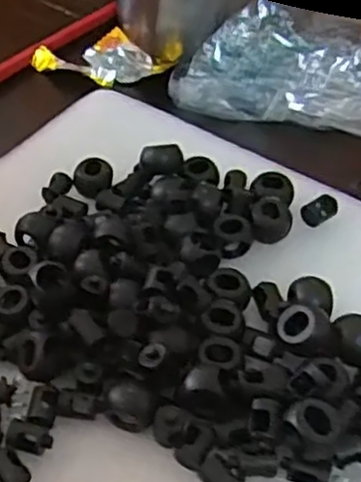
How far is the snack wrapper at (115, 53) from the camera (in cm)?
38.3
